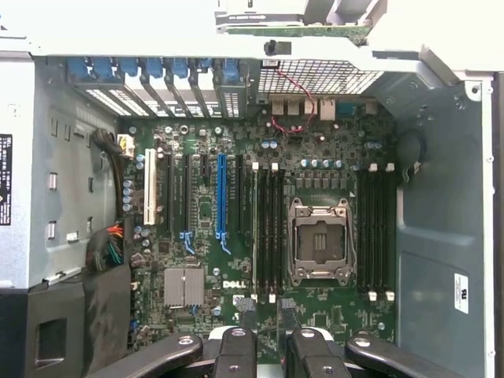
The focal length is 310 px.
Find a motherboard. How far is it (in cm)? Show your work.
Pixel: (249, 208)
Endpoints: (134, 241), (394, 229)
Size in the image = sqrt((394 - 134)**2 + (241 - 229)**2) = 260 px
Actual size ~ 30.5 cm
Depth = focal length * actual size / size in the image = 310 * 30.5 / 260 = 36.4 cm
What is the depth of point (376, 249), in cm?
36.3
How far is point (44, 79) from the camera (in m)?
0.229
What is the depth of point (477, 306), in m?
0.237
